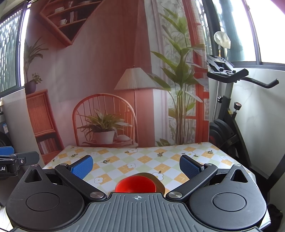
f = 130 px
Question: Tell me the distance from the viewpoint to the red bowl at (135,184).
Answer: I'd say 0.396 m.

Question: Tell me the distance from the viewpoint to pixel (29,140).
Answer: I'd say 1.072 m.

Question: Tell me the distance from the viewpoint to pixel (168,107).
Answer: I'd say 0.815 m.

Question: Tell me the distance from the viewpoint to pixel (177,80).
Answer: I'd say 0.763 m.

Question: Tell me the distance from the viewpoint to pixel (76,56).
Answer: I'd say 0.657 m.

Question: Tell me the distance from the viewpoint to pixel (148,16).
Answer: I'd say 0.617 m.

